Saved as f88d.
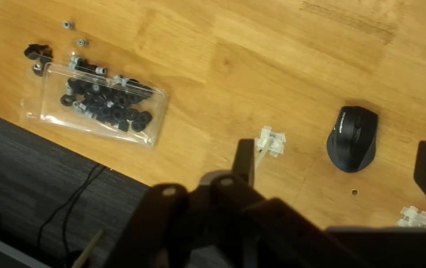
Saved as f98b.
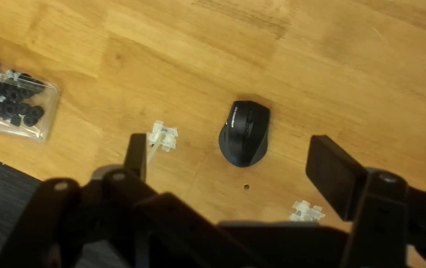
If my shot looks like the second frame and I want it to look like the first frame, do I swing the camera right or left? left
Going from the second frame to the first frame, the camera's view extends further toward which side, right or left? left
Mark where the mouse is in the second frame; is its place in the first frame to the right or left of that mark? right
